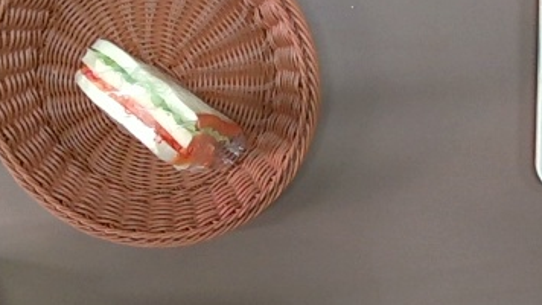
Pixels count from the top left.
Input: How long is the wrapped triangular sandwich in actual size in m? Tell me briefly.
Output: A ruler laid along the wrapped triangular sandwich would read about 0.164 m.
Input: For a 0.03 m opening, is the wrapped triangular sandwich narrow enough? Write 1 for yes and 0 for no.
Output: 0
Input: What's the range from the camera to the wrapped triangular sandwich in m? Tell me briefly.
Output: The depth of the wrapped triangular sandwich is 0.464 m.
